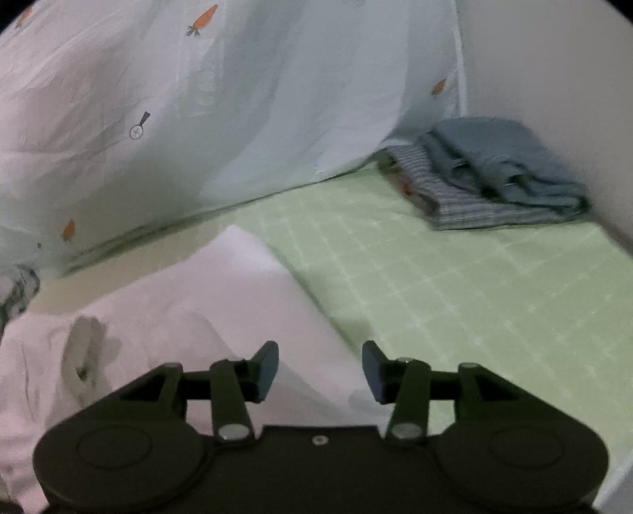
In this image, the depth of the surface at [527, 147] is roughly 14.9 inches.
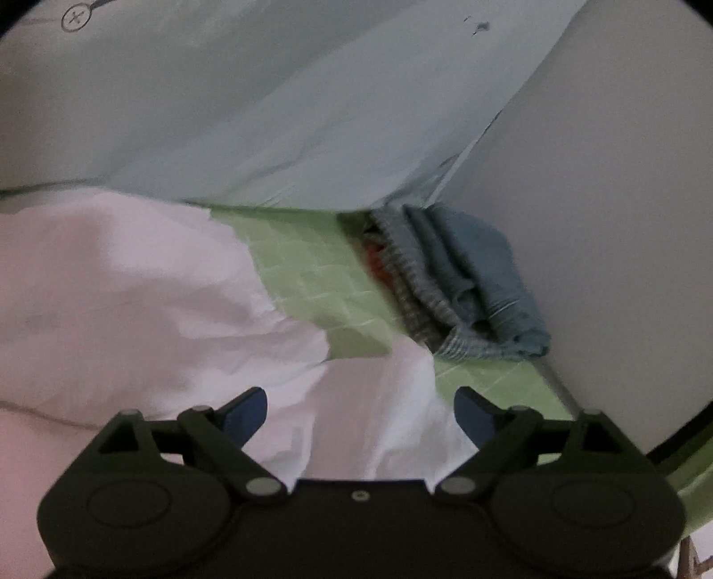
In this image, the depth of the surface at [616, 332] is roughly 18.2 inches.
